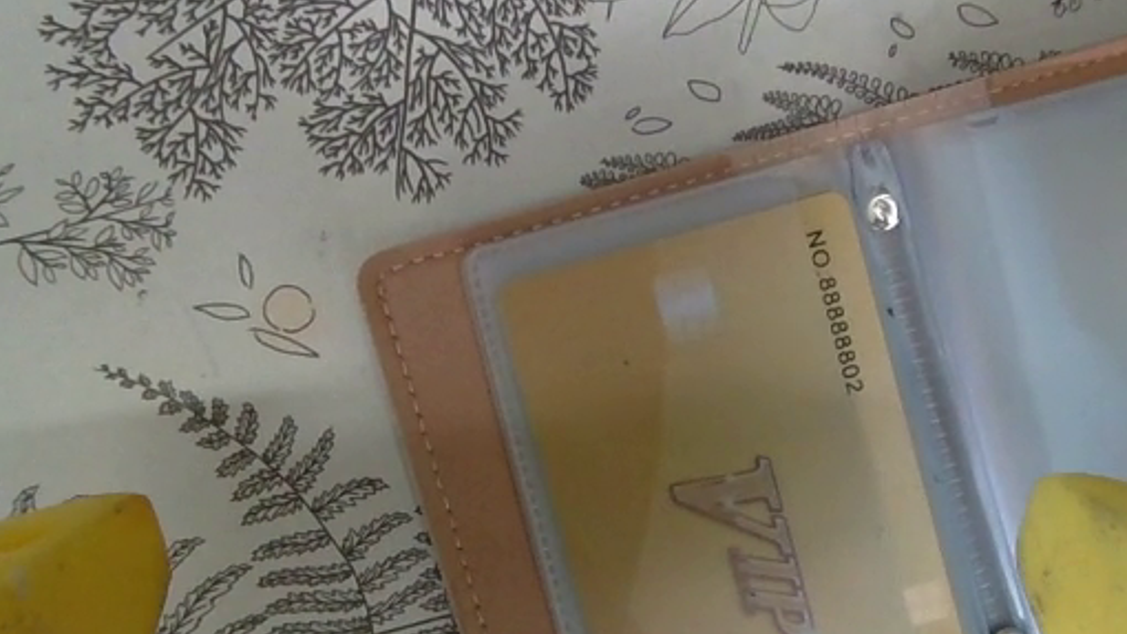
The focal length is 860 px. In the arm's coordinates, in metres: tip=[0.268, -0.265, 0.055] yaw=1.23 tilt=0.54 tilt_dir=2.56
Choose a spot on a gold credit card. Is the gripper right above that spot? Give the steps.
Gold credit card: at (743, 456)
Spot straight below the gripper: (560, 468)
Offset right in the picture ≈ 0.026 m
Offset up in the picture ≈ 0.001 m
Picture right, in the arm's axes = (cos(yaw), sin(yaw)) = (cos(1.23), sin(1.23)) = (0.334, 0.942)
Picture up, in the arm's axes = (-sin(yaw), cos(yaw)) = (-0.942, 0.334)
Move = offset right * picture right + offset up * picture up = 0.026 * (0.334, 0.942) + 0.001 * (-0.942, 0.334) = (0.008, 0.025) m
Goal = tip + move = (0.268, -0.265) + (0.008, 0.025) = (0.276, -0.240) m
Length of the move = sqrt(0.008^2 + 0.025^2) = 0.026 m
Lined up (within 0.02 m)? 0.026 >= 0.02, so no
